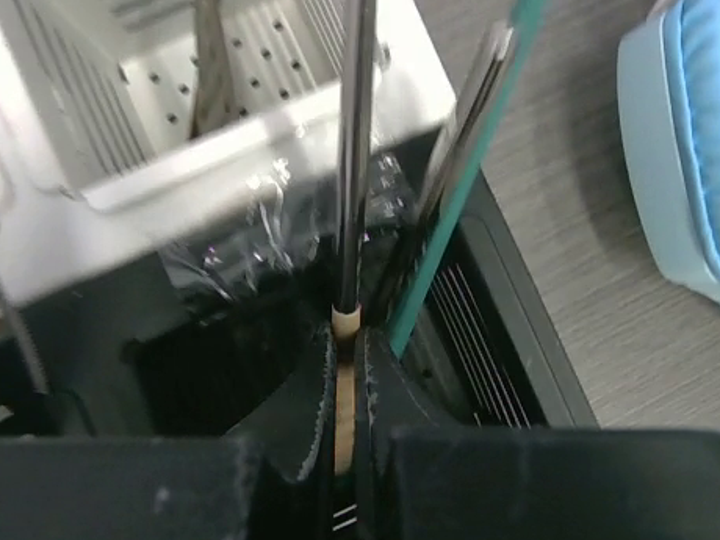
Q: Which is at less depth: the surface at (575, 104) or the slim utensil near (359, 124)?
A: The slim utensil near (359, 124).
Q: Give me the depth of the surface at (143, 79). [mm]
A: ~239 millimetres.
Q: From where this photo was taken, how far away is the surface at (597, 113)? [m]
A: ~0.265 metres.
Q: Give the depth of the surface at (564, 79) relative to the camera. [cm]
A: ~26.6 centimetres.
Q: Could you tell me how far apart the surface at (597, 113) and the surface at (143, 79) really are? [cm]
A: ~19.0 centimetres.
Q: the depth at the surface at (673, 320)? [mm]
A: ~261 millimetres.
